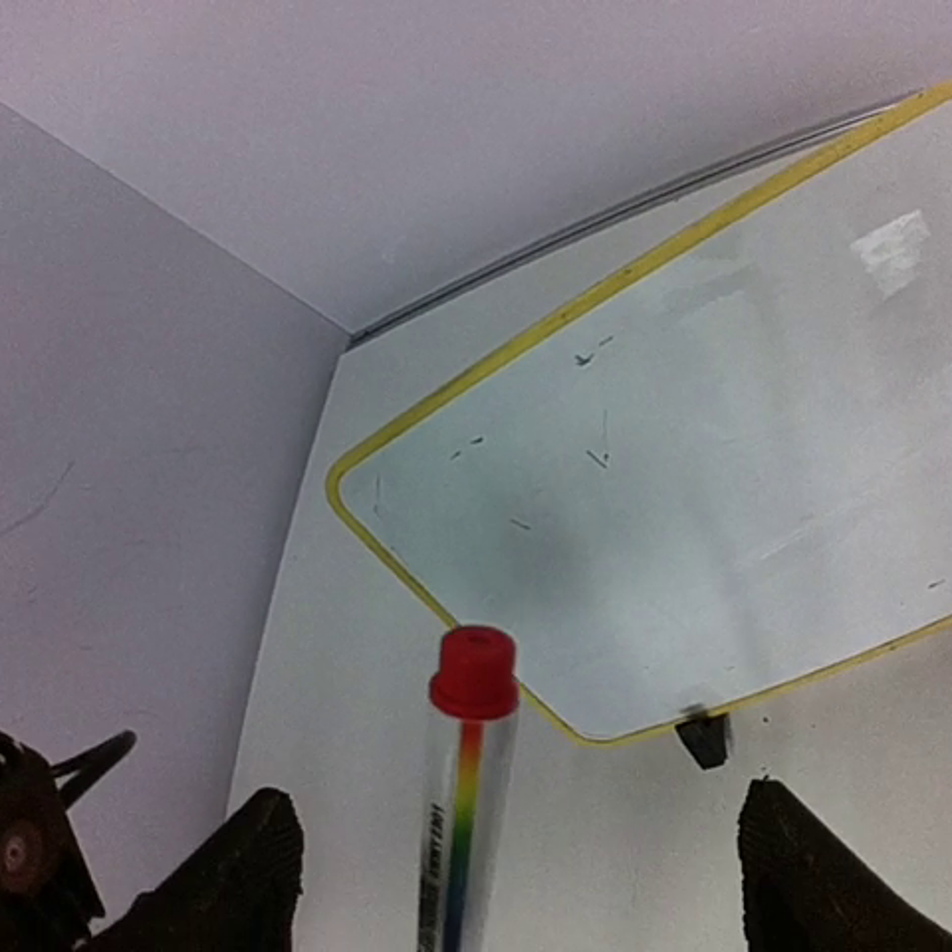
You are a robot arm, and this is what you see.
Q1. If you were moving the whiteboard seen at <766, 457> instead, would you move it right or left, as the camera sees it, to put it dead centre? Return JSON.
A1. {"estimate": "left"}

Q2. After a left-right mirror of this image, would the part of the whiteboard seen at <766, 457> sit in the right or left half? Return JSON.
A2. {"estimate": "left"}

